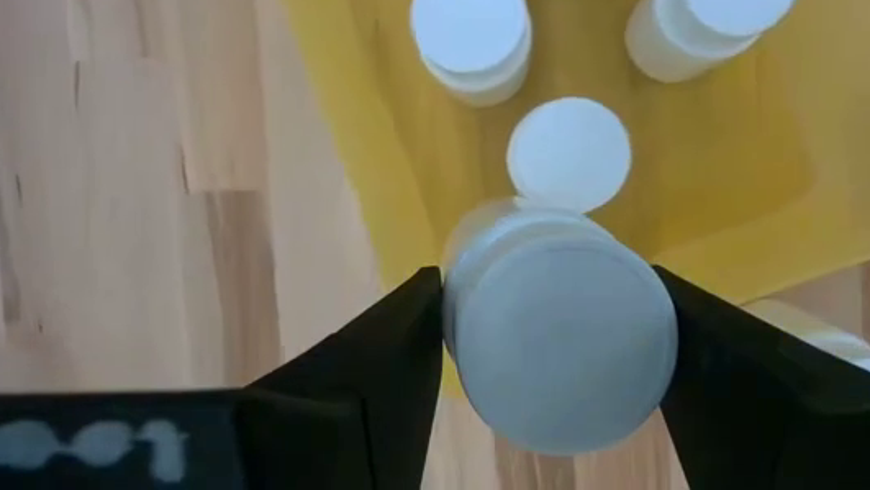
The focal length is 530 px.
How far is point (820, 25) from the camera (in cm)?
23.0
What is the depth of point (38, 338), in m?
0.247
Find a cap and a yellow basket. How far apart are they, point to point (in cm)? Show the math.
Cap: at (569, 140), depth ≈ 16.3 cm
Yellow basket: at (798, 176), depth ≈ 23.3 cm
Offset in the image plane ≈ 11.1 cm
Depth offset = 23.3 − 16.3 = 7.0 cm
Total distance = √(offset in the image plane² + depth offset²) = √(11.1² + 7.0²) = 13.1 cm
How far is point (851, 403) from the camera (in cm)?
5.6
